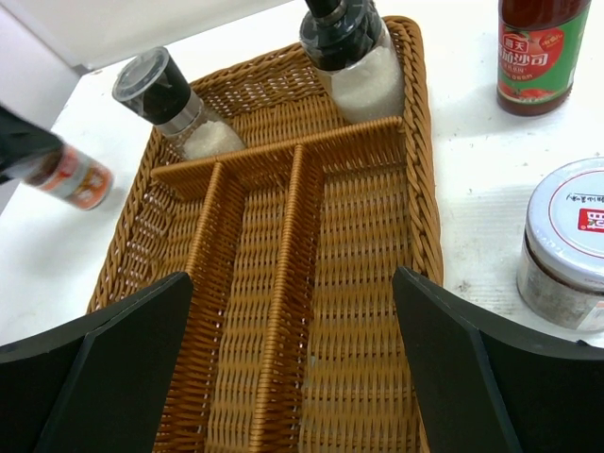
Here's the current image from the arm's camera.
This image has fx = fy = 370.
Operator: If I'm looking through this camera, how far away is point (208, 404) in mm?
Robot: About 293 mm
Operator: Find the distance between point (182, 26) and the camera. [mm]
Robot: About 659 mm
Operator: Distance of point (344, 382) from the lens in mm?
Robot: About 257 mm
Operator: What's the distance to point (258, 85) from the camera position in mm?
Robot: About 408 mm
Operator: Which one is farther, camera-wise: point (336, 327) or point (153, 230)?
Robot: Point (153, 230)
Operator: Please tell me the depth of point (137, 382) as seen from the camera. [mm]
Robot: About 100 mm
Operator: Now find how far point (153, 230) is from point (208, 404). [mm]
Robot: About 183 mm
